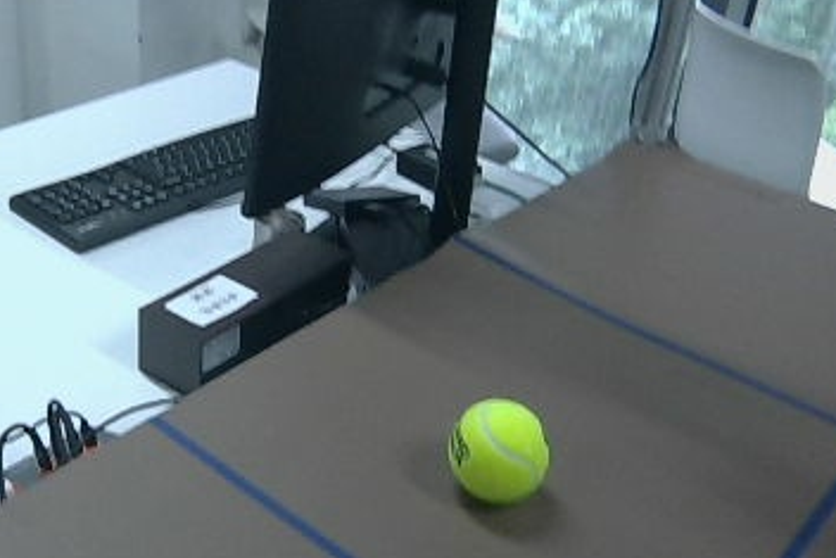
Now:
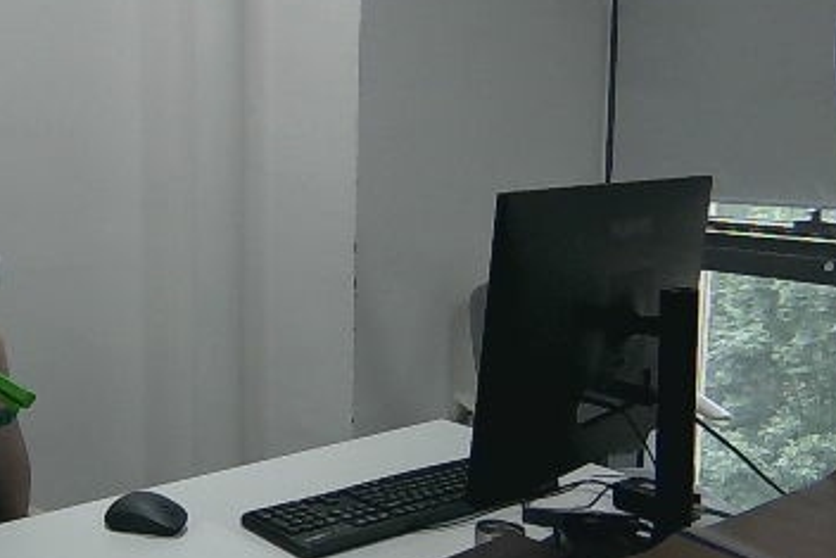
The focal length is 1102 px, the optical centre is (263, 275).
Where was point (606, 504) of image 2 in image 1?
[391, 174]
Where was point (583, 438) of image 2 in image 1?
[368, 126]
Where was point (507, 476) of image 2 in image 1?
[286, 185]
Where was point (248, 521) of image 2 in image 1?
[16, 205]
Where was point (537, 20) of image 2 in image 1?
out of view
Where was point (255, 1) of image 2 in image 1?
out of view
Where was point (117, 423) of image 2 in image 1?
out of view
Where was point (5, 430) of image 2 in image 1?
out of view
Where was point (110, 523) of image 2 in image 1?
out of view
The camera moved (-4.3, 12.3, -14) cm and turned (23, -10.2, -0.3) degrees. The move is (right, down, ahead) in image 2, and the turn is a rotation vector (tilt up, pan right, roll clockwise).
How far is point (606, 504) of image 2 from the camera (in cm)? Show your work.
Match in image 1: (391, 174)
Lens distortion: small
Corrected for the turn = (391, 174) rotated by (-23, 10.2, 0.3) degrees = (609, 636)
Parallax in y = 636 − 504 = 132 px
Pixels from centre = 636 − 275 = 361 px
Depth = (focal length × move down − pixels from centre × move ahead) / parallax = (1102 × 12.3 − 361 × (-14)) / 132 = (13554.6 − (-5054)) / 132 = 18608.6 / 132 = 141.0 cm
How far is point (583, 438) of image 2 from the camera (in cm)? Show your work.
Match in image 1: (368, 126)
Lens distortion: small
Corrected for the turn = (368, 126) rotated by (-23, 10.2, 0.3) degrees = (580, 582)
Parallax in y = 582 − 438 = 144 px
Pixels from centre = 582 − 275 = 307 px
Depth = (focal length × move down − pixels from centre × move ahead) / parallax = (1102 × 12.3 − 307 × (-14)) / 144 = (13554.6 − (-4298)) / 144 = 17852.6 / 144 = 124.0 cm
